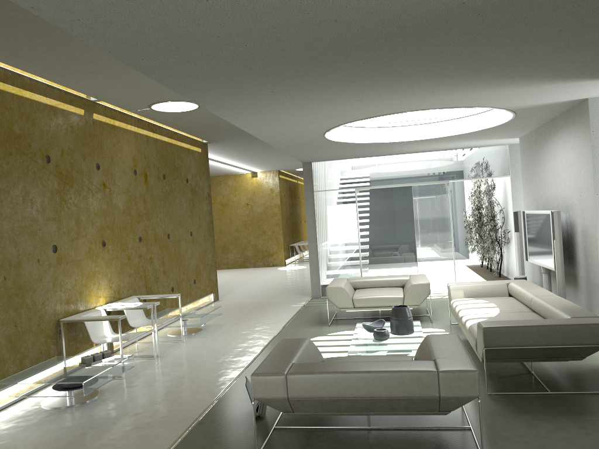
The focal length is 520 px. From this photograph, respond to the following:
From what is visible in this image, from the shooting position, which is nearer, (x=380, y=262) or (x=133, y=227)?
(x=133, y=227)

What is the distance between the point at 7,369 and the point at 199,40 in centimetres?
380

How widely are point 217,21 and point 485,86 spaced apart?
2954mm

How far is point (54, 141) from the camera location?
19.3 feet

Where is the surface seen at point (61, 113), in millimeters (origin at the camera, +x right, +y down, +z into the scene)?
(-2775, -1294, 6055)

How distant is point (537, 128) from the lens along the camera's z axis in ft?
25.3

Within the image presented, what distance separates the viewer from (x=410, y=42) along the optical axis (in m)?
3.42

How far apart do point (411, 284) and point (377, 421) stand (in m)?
3.56

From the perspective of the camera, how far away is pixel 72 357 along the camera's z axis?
5.47m

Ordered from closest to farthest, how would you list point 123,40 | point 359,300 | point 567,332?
point 123,40 → point 567,332 → point 359,300

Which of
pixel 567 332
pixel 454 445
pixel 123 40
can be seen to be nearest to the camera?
pixel 123 40

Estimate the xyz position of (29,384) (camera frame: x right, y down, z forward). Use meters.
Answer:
(-2.61, 1.55, 5.01)

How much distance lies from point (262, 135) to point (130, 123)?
2.24m

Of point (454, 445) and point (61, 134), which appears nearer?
point (454, 445)

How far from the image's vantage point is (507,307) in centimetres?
584

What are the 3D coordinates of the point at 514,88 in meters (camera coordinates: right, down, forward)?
(2.08, -1.31, 5.01)

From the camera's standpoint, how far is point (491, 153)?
31.9ft

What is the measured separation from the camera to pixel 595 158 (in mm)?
5737

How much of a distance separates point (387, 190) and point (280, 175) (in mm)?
8469

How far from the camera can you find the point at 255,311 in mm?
9245

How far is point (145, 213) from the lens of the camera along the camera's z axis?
796 centimetres

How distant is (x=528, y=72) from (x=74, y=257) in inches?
204

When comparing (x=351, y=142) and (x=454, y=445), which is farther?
(x=351, y=142)
